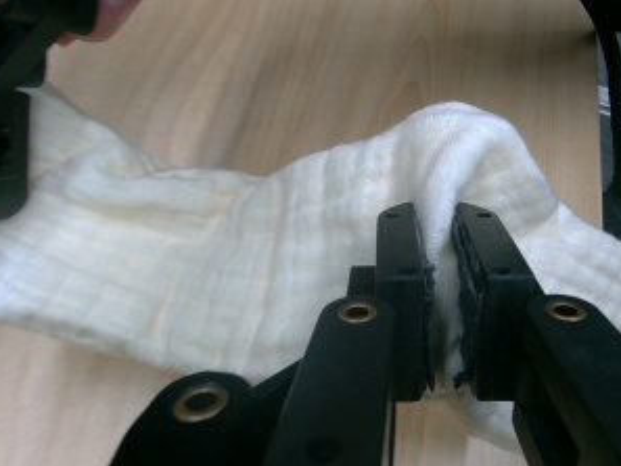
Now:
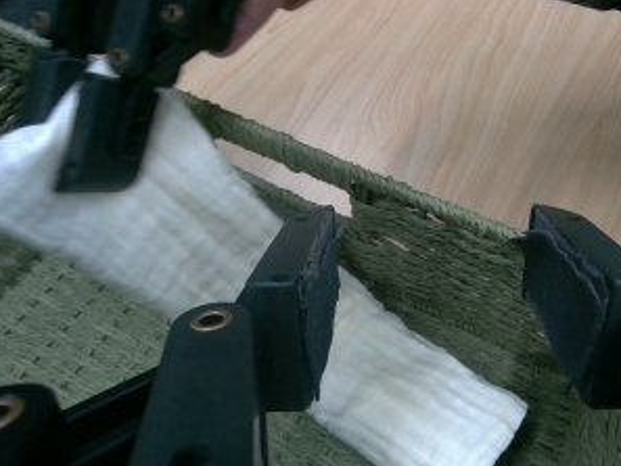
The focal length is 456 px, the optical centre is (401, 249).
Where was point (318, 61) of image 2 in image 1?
out of view
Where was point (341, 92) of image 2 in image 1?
out of view
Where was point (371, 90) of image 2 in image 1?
out of view
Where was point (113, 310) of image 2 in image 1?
out of view
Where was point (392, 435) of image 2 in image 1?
out of view
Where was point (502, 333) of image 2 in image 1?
out of view
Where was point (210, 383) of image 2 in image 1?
on the gripper
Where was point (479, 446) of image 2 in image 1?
out of view
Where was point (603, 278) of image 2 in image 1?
on the gripper
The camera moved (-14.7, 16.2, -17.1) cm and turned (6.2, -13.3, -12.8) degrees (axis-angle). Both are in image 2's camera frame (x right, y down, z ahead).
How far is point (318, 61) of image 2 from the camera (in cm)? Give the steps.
Same point in image 1: out of view, so can't triangulate
Depth by eye ≈ 39.1 cm
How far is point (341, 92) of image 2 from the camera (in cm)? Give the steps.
Same point in image 1: out of view, so can't triangulate
Depth by eye ≈ 37.4 cm
